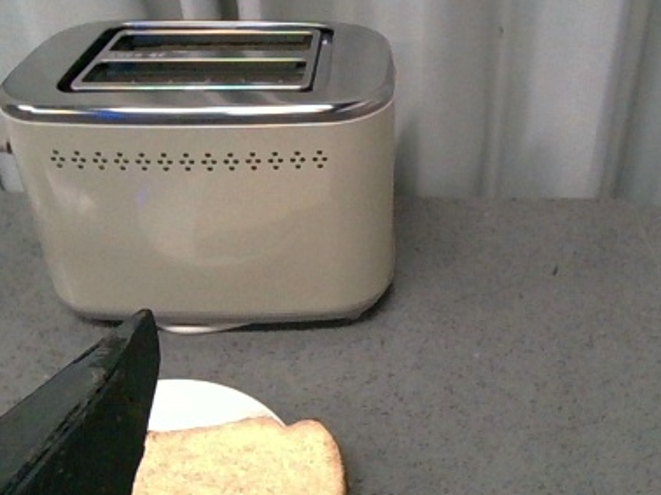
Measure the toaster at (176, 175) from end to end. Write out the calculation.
Real size ≈ 23.7 cm
Endpoints: (21, 175), (392, 175)
Size in pixels = 392 - 21 = 371 px
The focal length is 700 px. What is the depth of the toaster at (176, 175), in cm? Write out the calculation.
Distance from the camera = focal length * real size / size in pixels = 700 * 23.7 / 371 = 44.7 cm
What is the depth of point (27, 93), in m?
0.422
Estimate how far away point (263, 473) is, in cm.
37.4
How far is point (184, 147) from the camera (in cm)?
41.7
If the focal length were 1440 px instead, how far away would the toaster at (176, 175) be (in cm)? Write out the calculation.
Distance from the camera = focal length * real size / size in pixels = 1440 * 23.7 / 371 = 92.0 cm
